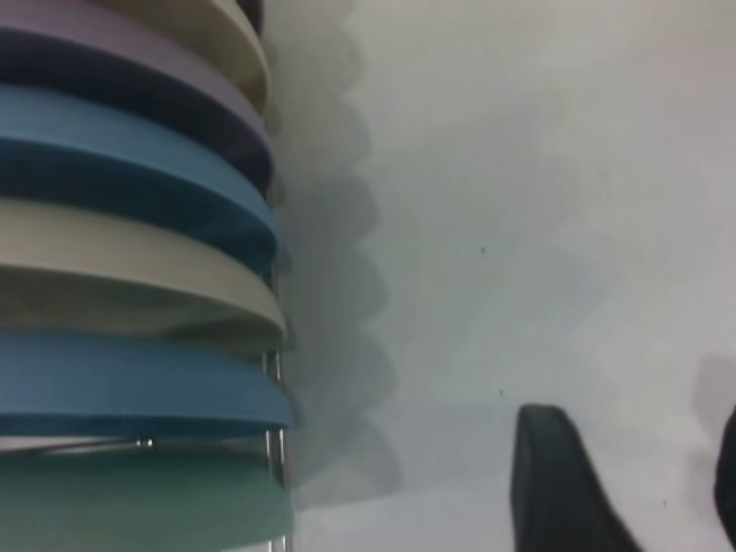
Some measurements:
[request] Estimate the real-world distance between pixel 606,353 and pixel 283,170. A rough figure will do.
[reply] The distance from pixel 606,353 to pixel 283,170 is 7 inches.
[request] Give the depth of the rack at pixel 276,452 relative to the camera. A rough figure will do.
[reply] The estimated depth of the rack at pixel 276,452 from the camera is 13 inches.
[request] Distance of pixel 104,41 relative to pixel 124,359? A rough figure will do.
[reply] The distance separating pixel 124,359 and pixel 104,41 is roughly 4 inches.
